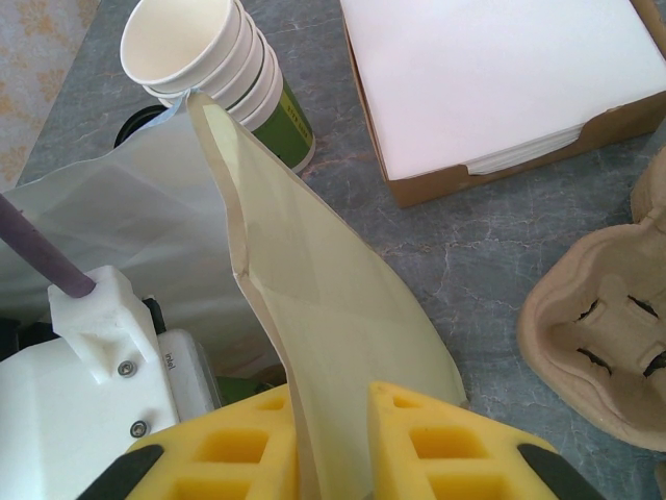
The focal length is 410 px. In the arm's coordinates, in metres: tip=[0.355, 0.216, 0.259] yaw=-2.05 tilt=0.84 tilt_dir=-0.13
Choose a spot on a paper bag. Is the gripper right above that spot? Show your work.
Paper bag: at (334, 299)
Spot straight below the gripper: (338, 399)
Gap right in the image ~ -0.007 m
Gap up in the image ~ 0.027 m
Image right, in the arm's axes = (cos(yaw), sin(yaw)) = (cos(-2.05), sin(-2.05)) = (-0.461, -0.887)
Image up, in the arm's axes = (-sin(yaw), cos(yaw)) = (0.887, -0.461)
Move = gap right * image right + gap up * image up = -0.007 * (-0.461, -0.887) + 0.027 * (0.887, -0.461) = (0.027, -0.006) m
New position = tip + move = (0.355, 0.216) + (0.027, -0.006) = (0.382, 0.210) m
Length of the move = sqrt(0.027**2 + (-0.006)**2) = 0.028 m
Lined up (within 0.02 m)? 0.028 >= 0.02, so no
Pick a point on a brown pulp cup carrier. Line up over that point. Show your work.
Brown pulp cup carrier: at (593, 317)
Spot straight below the gripper: (338, 399)
Gap right in the image ~ 0.096 m
Gap up in the image ~ 0.041 m
Image right, in the arm's axes = (cos(yaw), sin(yaw)) = (cos(-2.05), sin(-2.05)) = (-0.461, -0.887)
Image up, in the arm's axes = (-sin(yaw), cos(yaw)) = (0.887, -0.461)
Move = gap right * image right + gap up * image up = 0.096 * (-0.461, -0.887) + 0.041 * (0.887, -0.461) = (-0.008, -0.104) m
New position = tip + move = (0.355, 0.216) + (-0.008, -0.104) = (0.347, 0.112) m
Length of the move = sqrt((-0.008)**2 + (-0.104)**2) = 0.104 m
Lined up before moving (within 0.02 m)? 0.104 >= 0.02, so no
